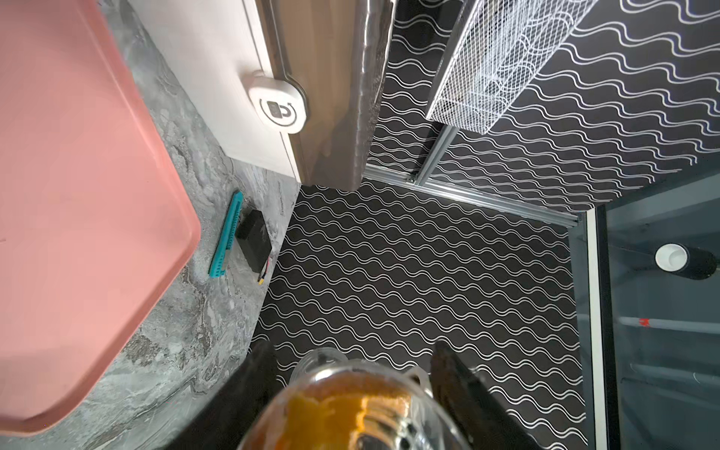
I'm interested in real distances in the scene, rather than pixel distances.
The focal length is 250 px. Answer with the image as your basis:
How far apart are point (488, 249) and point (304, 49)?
0.845m

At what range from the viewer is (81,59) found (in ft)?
0.613

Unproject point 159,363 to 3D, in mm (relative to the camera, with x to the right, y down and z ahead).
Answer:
(-279, 203, 361)

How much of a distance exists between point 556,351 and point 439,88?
2.623 feet

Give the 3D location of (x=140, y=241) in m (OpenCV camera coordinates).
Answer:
(-0.236, 0.030, 0.277)

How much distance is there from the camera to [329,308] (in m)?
0.773

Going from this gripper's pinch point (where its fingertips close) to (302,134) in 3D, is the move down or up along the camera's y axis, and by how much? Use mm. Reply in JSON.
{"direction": "up", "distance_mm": 132}

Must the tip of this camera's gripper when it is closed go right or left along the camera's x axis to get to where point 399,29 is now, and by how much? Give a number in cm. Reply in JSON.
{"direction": "right", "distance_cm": 8.6}

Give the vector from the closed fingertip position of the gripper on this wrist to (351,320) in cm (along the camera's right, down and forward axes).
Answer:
(-0.8, 25.3, 66.9)

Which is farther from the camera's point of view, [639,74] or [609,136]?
[609,136]

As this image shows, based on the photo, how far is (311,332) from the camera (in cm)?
75.1

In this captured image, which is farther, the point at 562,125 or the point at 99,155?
the point at 562,125

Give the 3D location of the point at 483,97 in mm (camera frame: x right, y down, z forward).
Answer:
(195, -163, 379)

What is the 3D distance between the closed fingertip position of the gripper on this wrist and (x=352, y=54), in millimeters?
190

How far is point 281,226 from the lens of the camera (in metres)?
0.732

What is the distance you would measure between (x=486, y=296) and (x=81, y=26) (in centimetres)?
94.1

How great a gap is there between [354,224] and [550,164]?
582mm

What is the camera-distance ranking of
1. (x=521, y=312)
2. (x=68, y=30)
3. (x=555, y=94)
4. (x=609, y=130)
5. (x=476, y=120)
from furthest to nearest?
(x=521, y=312) → (x=609, y=130) → (x=555, y=94) → (x=476, y=120) → (x=68, y=30)

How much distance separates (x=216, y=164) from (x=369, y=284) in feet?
1.857

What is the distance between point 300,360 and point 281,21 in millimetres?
766

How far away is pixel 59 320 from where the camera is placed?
0.710 feet

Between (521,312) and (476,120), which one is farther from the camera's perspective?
(521,312)

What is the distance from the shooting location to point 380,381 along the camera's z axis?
0.076 m

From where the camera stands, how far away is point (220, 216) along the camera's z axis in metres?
0.424

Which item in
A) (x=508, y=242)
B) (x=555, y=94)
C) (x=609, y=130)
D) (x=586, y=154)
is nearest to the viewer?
(x=555, y=94)

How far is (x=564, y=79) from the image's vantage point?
479mm

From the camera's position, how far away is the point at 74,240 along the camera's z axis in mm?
213
